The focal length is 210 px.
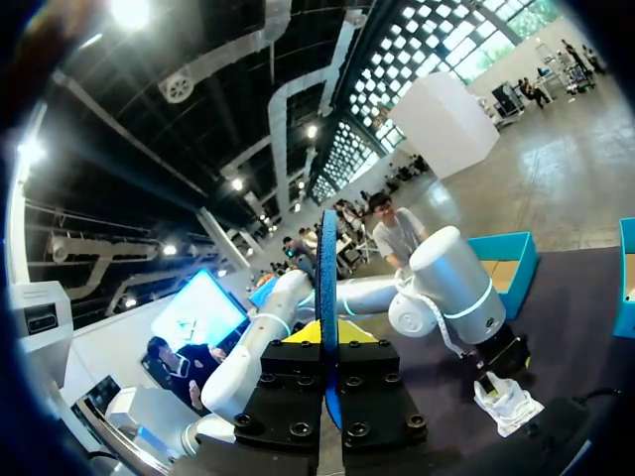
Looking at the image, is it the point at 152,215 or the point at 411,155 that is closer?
the point at 152,215

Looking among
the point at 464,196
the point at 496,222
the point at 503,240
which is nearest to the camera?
the point at 503,240

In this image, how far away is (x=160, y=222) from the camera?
4.54m

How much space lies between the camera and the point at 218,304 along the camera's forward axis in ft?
5.67

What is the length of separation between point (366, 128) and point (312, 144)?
7.065ft

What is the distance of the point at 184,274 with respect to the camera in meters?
6.44

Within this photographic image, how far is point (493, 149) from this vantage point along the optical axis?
396.2 centimetres

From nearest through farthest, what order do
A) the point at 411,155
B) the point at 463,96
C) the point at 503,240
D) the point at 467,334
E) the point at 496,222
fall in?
the point at 467,334 < the point at 503,240 < the point at 496,222 < the point at 463,96 < the point at 411,155

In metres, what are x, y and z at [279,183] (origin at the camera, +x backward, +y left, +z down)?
(-7.271, 1.905, -2.186)

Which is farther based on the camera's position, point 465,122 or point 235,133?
point 235,133

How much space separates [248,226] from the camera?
24.586 ft

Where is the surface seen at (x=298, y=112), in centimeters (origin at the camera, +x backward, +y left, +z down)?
(-550.8, 103.0, -406.6)

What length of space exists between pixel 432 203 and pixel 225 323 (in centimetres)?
486.5

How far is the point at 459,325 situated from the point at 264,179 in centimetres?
787.8

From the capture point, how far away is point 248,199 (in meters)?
7.15

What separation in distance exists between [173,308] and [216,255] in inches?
233.25

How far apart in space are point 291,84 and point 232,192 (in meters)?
4.22

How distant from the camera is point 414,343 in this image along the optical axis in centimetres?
77.4

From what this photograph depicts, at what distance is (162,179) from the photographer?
3981 millimetres

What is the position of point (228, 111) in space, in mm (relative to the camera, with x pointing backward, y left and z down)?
(-3979, 2556, -3292)

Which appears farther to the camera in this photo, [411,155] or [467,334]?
[411,155]

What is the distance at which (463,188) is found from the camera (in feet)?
12.51

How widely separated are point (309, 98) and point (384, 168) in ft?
11.70
